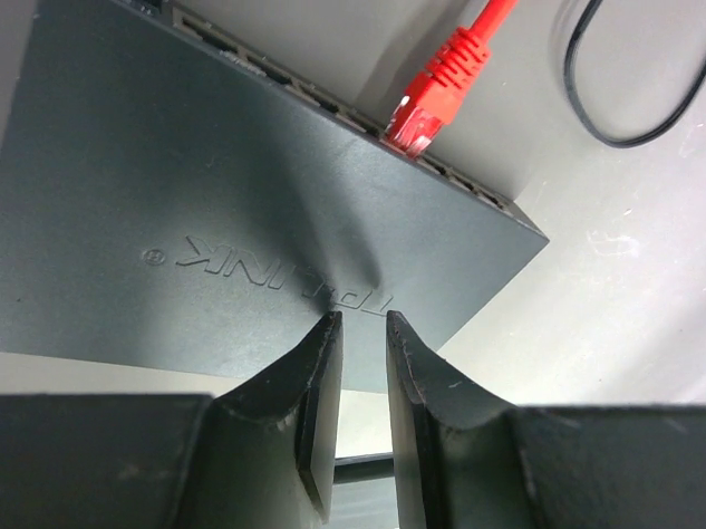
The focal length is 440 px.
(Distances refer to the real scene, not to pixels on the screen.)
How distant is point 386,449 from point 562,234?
202 mm

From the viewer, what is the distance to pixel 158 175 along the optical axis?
0.100m

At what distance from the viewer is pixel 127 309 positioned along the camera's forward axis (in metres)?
0.124

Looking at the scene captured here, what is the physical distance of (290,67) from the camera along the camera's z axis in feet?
0.384

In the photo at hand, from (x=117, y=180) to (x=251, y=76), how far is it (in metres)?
0.038

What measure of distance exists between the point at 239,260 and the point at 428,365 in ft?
0.200

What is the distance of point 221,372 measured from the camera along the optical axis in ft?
0.510

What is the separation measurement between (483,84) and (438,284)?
0.069 meters

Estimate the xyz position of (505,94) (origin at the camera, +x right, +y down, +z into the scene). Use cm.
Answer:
(5.0, -5.6, 14.2)

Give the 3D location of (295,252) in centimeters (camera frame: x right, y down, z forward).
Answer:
(-1.7, -0.3, 12.9)

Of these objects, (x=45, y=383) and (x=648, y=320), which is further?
(x=648, y=320)

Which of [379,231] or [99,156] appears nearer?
[99,156]

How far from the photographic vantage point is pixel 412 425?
0.066 metres

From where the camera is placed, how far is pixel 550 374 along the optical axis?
0.313 metres

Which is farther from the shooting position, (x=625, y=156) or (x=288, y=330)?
(x=625, y=156)

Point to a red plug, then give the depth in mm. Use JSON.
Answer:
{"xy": [427, 109], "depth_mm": 119}

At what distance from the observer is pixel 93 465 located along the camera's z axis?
0.103ft

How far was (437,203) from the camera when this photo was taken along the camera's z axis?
0.437ft
